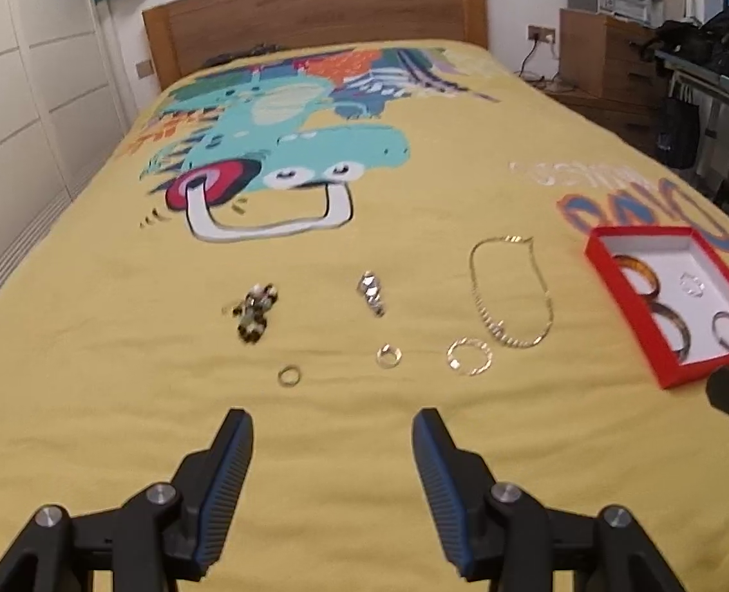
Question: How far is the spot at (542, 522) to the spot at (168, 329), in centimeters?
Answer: 41.0 cm

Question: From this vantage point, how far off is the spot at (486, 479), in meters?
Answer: 0.083 m

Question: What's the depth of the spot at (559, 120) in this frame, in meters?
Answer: 0.862 m

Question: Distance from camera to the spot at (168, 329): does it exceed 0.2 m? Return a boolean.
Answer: true

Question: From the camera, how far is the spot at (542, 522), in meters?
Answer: 0.066 m

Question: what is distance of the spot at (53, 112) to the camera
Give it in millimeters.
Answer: 1015 mm

